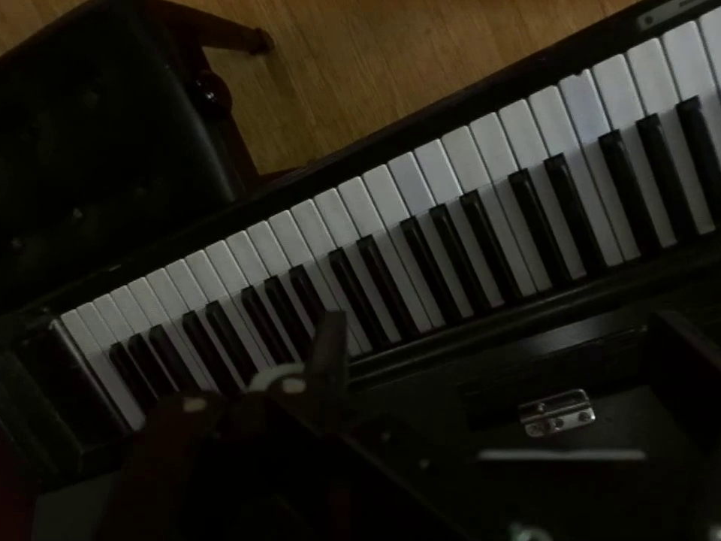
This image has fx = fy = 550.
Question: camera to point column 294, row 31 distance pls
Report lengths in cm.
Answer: 118.2 cm

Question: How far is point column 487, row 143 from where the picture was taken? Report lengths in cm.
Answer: 41.6 cm

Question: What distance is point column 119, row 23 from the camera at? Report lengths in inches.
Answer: 30.1 in

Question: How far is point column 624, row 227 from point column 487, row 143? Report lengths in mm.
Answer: 122 mm

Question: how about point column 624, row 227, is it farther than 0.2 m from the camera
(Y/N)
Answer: Y

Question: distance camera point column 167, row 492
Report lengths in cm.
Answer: 8.7 cm

